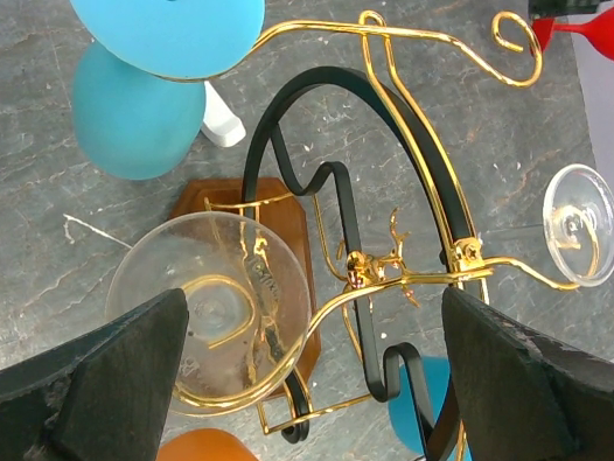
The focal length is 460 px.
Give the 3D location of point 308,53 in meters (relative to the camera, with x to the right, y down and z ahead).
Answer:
(0.002, -0.194, 0.501)

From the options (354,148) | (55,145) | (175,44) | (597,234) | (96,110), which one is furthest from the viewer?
(354,148)

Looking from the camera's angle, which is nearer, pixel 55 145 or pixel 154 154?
pixel 154 154

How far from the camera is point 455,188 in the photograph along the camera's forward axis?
0.199m

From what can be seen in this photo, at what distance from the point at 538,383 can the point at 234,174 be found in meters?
0.395

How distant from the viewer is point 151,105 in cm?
24.1

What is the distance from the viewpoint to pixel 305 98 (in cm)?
49.4

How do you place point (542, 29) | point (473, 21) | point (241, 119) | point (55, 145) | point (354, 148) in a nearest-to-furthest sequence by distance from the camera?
point (55, 145) < point (241, 119) < point (354, 148) < point (542, 29) < point (473, 21)

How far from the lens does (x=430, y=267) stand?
0.548 m

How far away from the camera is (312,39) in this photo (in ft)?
1.656

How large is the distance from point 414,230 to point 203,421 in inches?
12.25

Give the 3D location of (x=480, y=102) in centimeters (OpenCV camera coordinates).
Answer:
(23.5, -17.4, 61.1)

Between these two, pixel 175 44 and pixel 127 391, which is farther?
pixel 175 44

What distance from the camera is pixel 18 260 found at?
365mm

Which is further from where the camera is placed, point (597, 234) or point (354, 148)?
point (354, 148)

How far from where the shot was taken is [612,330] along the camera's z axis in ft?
2.284

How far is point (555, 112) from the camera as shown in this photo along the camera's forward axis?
68.2 cm

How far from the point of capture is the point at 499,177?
615mm

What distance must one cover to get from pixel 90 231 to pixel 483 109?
0.508 meters

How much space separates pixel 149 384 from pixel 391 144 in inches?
18.37

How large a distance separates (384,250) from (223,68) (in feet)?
1.225

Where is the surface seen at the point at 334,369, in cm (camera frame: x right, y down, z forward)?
(2.9, 14.7, 47.9)

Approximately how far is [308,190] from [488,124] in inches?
16.25
